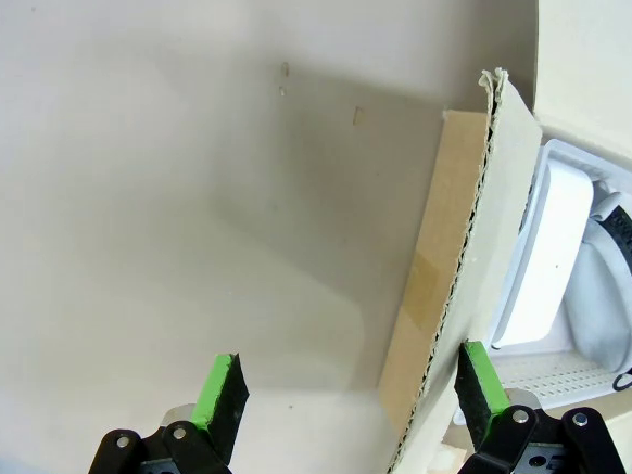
How far does the camera sit from the spot at pixel x=196, y=213? No need to be exact. Say it as you would aloud.
Ten inches.

How far does the camera sit from the spot at pixel x=560, y=347? No need to be exact. Say it as you would aloud.
Thirteen inches.

How far does the camera sit from the spot at pixel x=234, y=41? No need to be exact. Say it as you would aloud.
Nine inches.

How far does the camera sit from the spot at pixel x=544, y=468? No need to be exact. Say it as you would aloud.
Three inches.

How far does the camera sit from the spot at pixel x=293, y=88? No need to be exact. Say it as you would aloud.
Ten inches.

